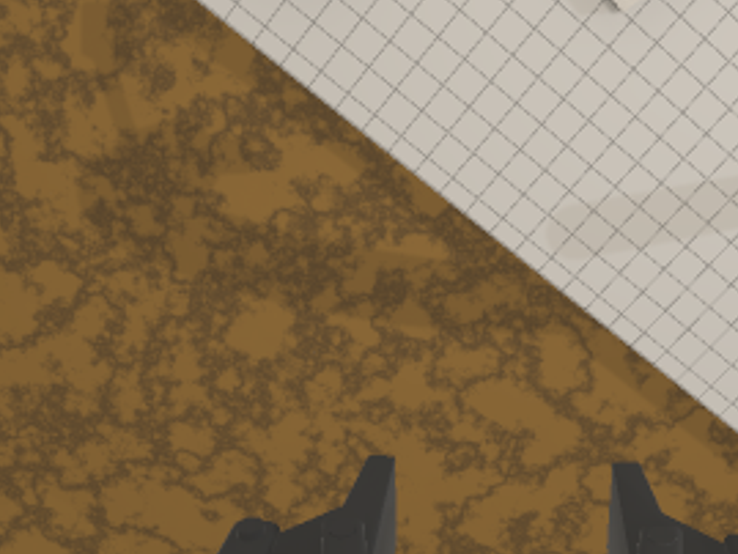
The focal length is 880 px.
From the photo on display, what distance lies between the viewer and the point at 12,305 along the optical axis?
4.263 ft

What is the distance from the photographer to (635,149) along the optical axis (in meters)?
0.445

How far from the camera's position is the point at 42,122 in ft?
3.944

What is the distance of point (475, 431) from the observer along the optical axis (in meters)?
1.276

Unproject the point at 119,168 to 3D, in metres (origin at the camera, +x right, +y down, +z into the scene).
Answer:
(-0.318, -0.143, 1.210)

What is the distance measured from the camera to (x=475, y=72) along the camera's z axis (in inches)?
17.46

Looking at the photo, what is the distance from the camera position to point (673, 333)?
1.566 feet

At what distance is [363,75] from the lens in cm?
45.2

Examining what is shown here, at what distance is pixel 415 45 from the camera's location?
443mm

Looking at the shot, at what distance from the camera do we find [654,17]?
1.382 feet
